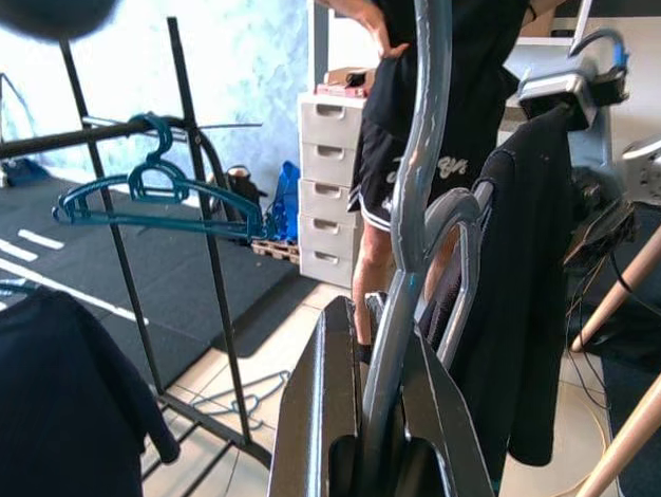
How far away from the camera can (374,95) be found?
879 millimetres

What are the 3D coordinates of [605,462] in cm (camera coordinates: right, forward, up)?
(55.1, 85.6, -42.9)

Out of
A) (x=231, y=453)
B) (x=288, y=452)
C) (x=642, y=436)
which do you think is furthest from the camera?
(x=231, y=453)

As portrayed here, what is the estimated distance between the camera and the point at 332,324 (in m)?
0.086

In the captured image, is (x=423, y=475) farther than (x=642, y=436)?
No

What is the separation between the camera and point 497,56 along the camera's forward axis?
857mm

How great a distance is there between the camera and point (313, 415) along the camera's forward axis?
0.219ft

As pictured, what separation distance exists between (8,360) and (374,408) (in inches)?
17.20

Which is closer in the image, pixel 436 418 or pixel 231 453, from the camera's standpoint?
pixel 436 418

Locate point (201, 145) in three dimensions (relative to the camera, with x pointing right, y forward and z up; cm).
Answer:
(-19.5, 65.1, 15.6)

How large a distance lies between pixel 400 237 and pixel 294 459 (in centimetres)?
3.7

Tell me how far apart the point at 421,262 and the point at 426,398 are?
0.87 inches

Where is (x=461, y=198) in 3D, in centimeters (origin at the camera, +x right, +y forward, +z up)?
(2.8, 9.2, 1.1)

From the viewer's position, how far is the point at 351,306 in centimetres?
9.7

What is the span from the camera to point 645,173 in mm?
323

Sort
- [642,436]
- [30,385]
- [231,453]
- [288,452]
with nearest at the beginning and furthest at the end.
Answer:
[288,452] < [30,385] < [642,436] < [231,453]

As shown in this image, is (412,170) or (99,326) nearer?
(412,170)

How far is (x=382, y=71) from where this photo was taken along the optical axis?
855 millimetres

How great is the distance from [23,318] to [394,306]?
1.416 ft

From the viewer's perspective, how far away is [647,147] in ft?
1.035

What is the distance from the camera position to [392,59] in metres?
0.832

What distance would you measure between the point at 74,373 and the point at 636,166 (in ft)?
1.709
